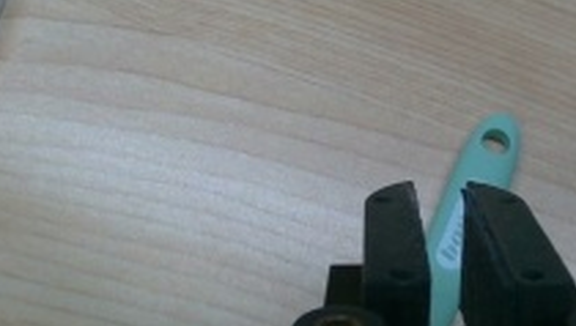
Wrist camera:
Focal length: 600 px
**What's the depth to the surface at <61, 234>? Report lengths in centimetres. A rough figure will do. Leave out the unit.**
17

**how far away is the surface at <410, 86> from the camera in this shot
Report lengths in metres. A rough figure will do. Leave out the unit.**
0.17

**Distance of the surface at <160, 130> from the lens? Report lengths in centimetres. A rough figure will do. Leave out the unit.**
17

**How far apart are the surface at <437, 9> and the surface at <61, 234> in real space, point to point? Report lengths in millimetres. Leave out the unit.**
120

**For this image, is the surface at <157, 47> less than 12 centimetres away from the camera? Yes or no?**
No

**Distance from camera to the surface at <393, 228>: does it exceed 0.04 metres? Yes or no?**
Yes

